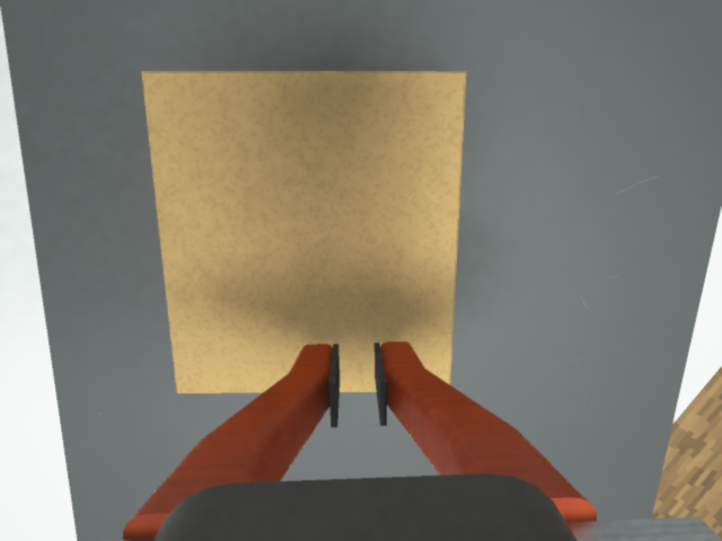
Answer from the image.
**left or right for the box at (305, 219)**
left

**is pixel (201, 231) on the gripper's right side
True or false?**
false

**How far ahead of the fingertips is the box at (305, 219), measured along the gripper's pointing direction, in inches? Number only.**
0.9

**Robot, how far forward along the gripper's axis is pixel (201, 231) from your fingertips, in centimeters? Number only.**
2.2

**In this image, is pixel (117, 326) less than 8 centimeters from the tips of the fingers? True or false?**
false

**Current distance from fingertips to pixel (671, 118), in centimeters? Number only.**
16.5

